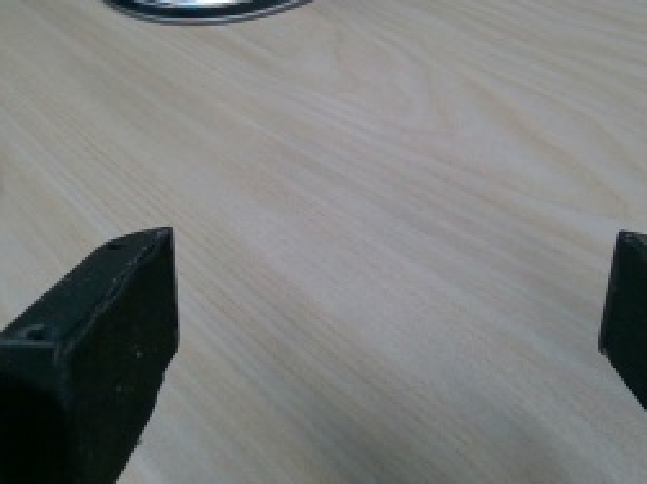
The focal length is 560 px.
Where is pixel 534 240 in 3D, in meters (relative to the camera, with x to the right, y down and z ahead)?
(0.058, 0.000, 0.152)

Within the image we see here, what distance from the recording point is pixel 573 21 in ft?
0.66

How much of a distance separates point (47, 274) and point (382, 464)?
109 millimetres

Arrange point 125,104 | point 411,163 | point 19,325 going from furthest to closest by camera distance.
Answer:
point 125,104 → point 411,163 → point 19,325

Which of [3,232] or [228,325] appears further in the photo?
[3,232]

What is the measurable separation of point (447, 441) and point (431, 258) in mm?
48

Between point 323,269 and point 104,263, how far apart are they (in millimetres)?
80

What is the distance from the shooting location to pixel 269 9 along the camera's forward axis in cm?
22.3

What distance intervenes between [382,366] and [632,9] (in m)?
0.17

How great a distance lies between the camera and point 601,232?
151 mm

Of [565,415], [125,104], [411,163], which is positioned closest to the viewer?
[565,415]

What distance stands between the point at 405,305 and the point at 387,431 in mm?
32

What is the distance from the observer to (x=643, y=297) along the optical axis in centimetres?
8.2

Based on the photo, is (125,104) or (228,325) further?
(125,104)

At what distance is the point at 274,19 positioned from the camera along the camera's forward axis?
0.724 ft

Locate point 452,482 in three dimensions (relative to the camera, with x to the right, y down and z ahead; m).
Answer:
(0.028, 0.052, 0.122)

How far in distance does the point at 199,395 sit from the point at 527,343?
8.1 cm

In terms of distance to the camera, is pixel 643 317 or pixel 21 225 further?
pixel 21 225

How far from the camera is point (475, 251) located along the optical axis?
0.500ft

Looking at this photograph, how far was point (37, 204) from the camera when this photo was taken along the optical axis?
0.18 m

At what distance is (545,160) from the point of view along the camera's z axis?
16.6 centimetres

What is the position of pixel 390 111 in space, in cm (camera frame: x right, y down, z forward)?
(2.2, -4.4, 18.5)

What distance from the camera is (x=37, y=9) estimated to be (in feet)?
0.80
